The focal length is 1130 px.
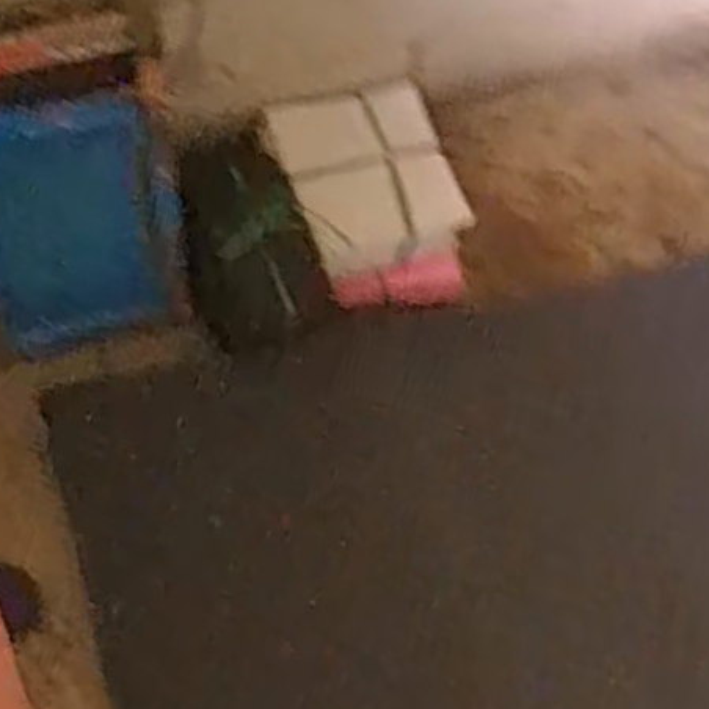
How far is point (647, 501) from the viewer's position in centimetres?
173.6

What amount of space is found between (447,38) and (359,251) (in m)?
0.364

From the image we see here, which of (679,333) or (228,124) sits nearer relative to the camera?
(228,124)

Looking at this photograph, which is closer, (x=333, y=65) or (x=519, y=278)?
(x=333, y=65)

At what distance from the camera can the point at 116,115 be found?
1.428 meters

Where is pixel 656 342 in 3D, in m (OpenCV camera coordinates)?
(0.460, -0.017, 1.757)

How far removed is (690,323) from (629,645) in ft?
1.618

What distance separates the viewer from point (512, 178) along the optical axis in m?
1.823

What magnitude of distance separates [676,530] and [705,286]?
0.374 metres

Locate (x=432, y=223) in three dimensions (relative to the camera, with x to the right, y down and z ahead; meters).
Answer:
(0.111, -0.187, 1.634)

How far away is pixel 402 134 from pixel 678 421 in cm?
60.4

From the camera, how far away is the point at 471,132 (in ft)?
6.000

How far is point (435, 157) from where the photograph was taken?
5.381ft

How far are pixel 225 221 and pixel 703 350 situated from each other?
761mm

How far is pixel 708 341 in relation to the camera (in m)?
1.745

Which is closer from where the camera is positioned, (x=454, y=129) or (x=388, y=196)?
(x=388, y=196)

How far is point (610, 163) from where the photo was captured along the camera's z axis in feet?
5.833

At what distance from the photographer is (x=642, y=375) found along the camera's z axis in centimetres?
176.7

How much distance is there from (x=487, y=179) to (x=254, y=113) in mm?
460

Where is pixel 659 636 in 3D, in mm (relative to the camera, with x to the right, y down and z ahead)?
(454, 420, 1704)

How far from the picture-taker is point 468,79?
5.970 ft

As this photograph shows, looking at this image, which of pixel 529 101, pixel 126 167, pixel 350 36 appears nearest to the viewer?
pixel 126 167

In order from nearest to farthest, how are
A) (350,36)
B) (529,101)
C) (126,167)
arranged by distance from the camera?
(126,167) → (350,36) → (529,101)
